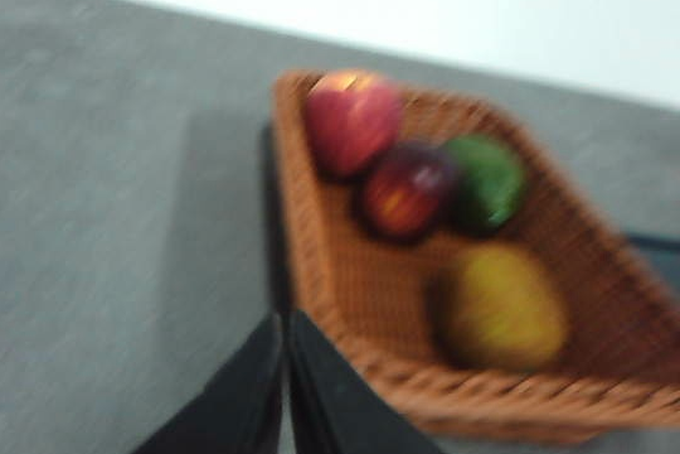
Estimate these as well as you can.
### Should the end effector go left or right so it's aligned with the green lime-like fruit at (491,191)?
Right.

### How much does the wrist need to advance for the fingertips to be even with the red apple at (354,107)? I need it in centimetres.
About 26.9 cm.

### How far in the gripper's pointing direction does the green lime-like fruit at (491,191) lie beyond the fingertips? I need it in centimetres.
About 23.8 cm.

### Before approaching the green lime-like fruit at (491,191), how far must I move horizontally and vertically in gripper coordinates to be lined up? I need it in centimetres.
Right by 13.0 cm / down by 5.7 cm.

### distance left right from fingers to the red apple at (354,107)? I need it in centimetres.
Right by 4.4 cm.

